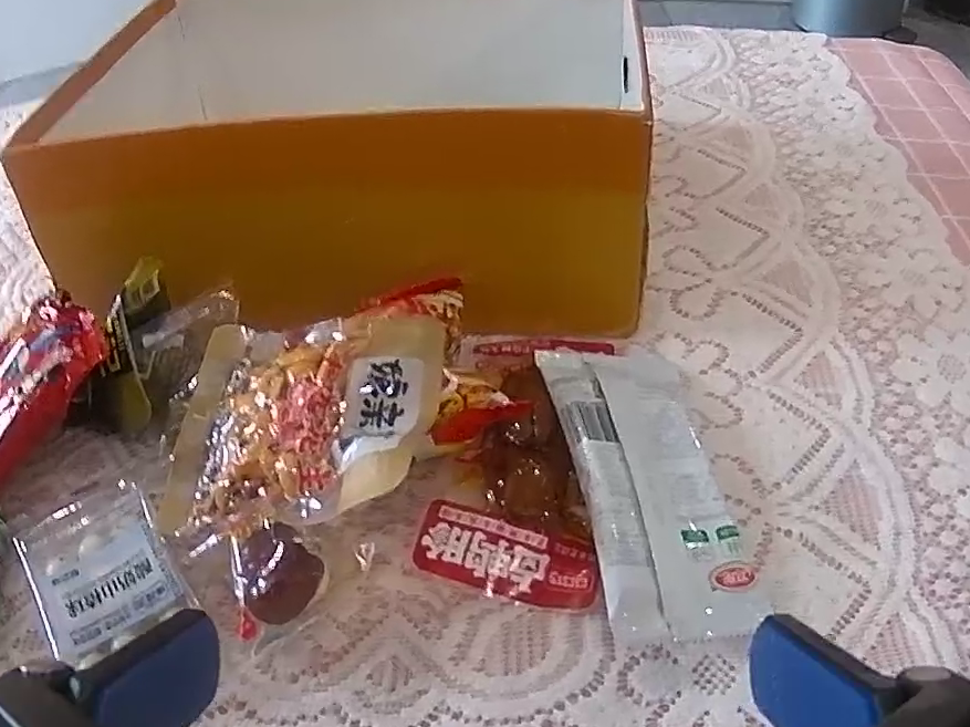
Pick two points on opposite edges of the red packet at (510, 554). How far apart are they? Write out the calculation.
Real size ≈ 2.6 cm
Endpoints: (498, 597), (519, 527)
Size in the image = √((519 - 498)² + (597 - 527)²) = 73 px
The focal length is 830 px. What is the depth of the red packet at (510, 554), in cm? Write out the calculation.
Depth = focal length × real size / size in the image = 830 × 2.6 / 73 = 29.6 cm
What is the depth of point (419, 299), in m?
0.338
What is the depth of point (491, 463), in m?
0.315
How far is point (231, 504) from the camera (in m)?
0.289
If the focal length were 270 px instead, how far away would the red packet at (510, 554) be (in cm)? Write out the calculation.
Depth = focal length × real size / size in the image = 270 × 2.6 / 73 = 9.6 cm
